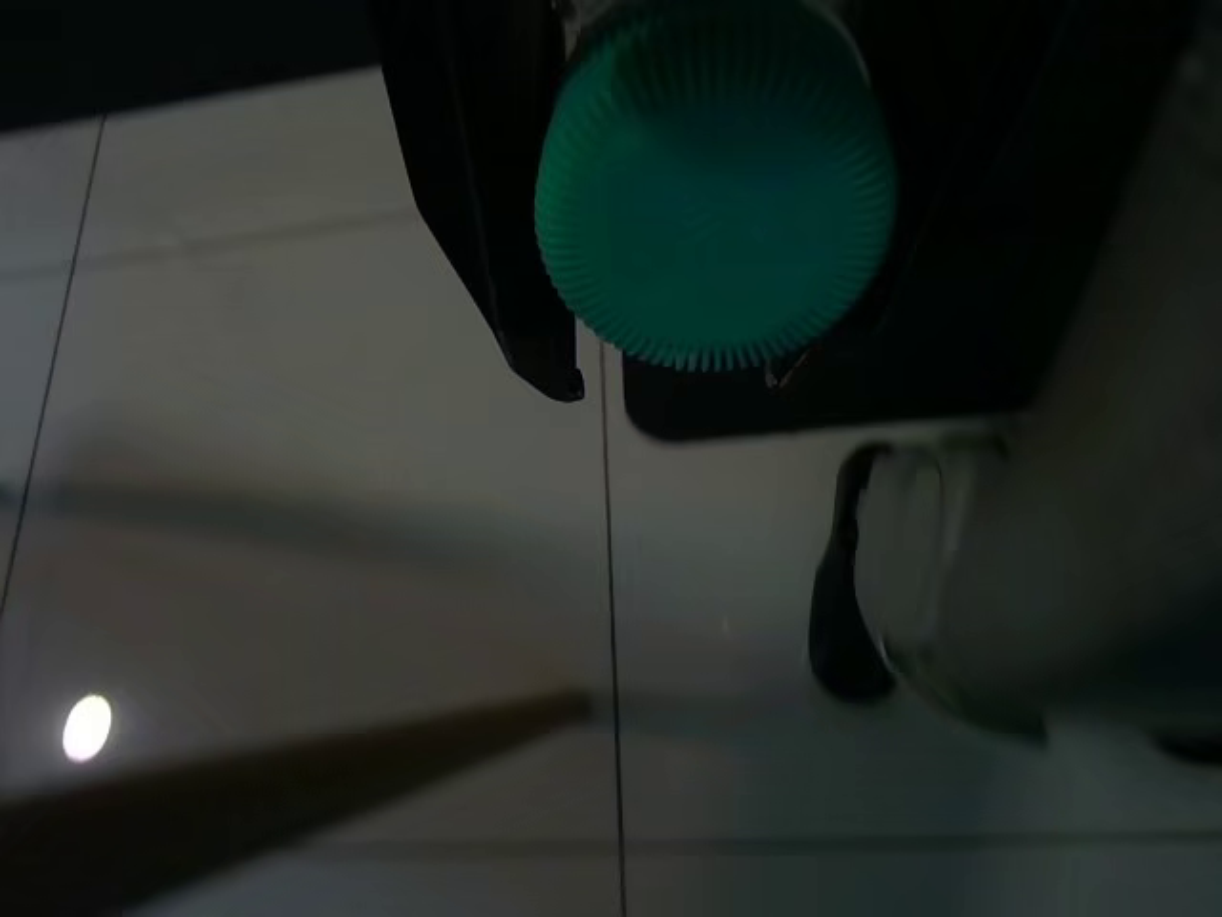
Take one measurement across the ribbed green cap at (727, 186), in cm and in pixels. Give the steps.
Actual span: about 3.3 cm
Opposite edges: (537, 186), (896, 186)
Span in the image = 896 - 537 = 359 px
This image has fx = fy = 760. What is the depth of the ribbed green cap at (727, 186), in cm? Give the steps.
Distance = focal length * actual span / span in the image = 760 * 3.3 / 359 = 7.0 cm
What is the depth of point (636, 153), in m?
0.067
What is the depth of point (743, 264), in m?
0.074
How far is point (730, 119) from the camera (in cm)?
6.6
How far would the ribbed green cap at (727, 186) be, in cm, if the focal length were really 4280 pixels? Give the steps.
Distance = focal length * actual span / span in the image = 4280 * 3.3 / 359 = 39.3 cm
